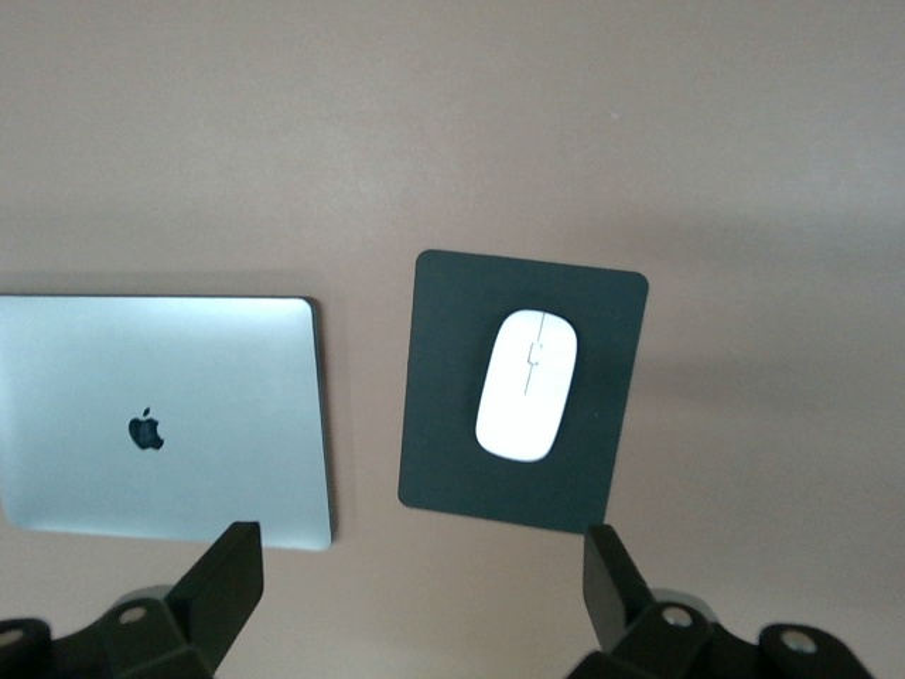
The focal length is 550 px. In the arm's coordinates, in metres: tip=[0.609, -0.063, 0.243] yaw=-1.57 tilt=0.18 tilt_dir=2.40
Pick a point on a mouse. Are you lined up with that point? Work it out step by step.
Mouse: pixel (535, 347)
Going straight down, the gripper lands at: (483, 356)
Error right in the picture: about 0.038 m
Error up in the picture: about 0.012 m
Picture right, in the arm's axes = (cos(yaw), sin(yaw)) = (cos(-1.57), sin(-1.57)) = (0.001, -1.000)
Picture up, in the arm's axes = (-sin(yaw), cos(yaw)) = (1.000, 0.001)
Move = error right * picture right + error up * picture up = 0.038 * (0.001, -1.000) + 0.012 * (1.000, 0.001) = (0.012, -0.038) m
Target = tip + move = (0.609, -0.063) + (0.012, -0.038) = (0.621, -0.101) m
Distance to move = sqrt(0.012^2 + (-0.038)^2) = 0.040 m
Lined up (within 0.02 m)? 0.040 >= 0.02, so no
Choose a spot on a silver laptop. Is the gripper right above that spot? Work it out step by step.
Silver laptop: pixel (161, 416)
Going straight down, the gripper lands at: (483, 356)
Error right in the picture: about -0.260 m
Error up in the picture: about -0.050 m
Picture right, in the arm's axes = (cos(yaw), sin(yaw)) = (cos(-1.57), sin(-1.57)) = (0.001, -1.000)
Picture up, in the arm's axes = (-sin(yaw), cos(yaw)) = (1.000, 0.001)
Move = error right * picture right + error up * picture up = -0.260 * (0.001, -1.000) + (-0.050) * (1.000, 0.001) = (-0.050, 0.260) m
Target = tip + move = (0.609, -0.063) + (-0.050, 0.260) = (0.559, 0.197) m
Distance to move = sqrt((-0.050)^2 + 0.260^2) = 0.265 m
Lined up (within 0.02 m)? 0.265 >= 0.02, so no
